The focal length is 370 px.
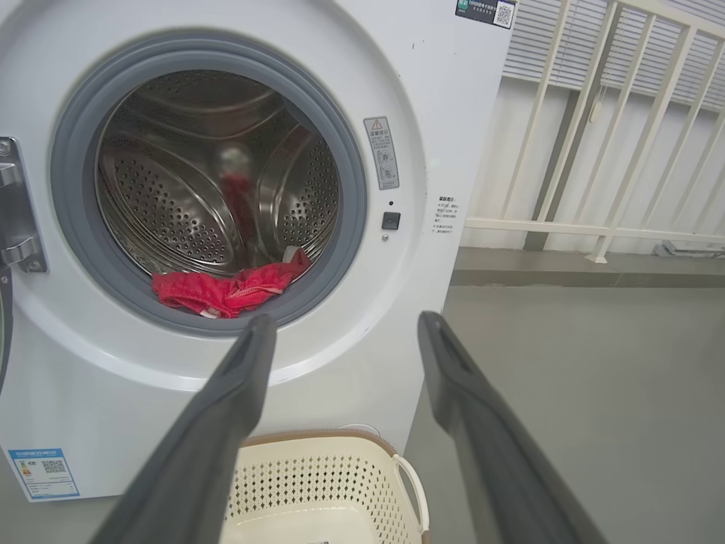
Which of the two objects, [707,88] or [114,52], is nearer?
[114,52]

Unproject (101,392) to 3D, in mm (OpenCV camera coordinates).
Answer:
(-320, 149, 435)

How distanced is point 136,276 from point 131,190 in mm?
327

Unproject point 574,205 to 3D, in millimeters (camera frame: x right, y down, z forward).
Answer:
(947, -299, 1679)

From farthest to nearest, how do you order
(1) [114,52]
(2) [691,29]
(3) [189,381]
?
(2) [691,29] → (3) [189,381] → (1) [114,52]

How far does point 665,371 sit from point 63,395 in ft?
4.539

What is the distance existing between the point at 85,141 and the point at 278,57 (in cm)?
20.3

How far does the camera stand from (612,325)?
127.2cm

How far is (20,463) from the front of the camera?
450 millimetres

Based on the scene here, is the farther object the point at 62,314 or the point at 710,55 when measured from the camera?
the point at 710,55

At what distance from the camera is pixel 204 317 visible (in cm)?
45.7

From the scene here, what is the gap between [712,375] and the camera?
3.502 feet

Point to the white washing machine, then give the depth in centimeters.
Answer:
[444, 89], 38.9 centimeters

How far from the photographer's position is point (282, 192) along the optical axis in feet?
2.453

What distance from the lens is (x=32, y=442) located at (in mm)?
440

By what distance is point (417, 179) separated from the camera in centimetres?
43.6

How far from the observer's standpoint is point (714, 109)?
1547mm

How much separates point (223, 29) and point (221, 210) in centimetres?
45.9

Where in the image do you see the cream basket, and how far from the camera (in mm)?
(322, 483), 564 mm
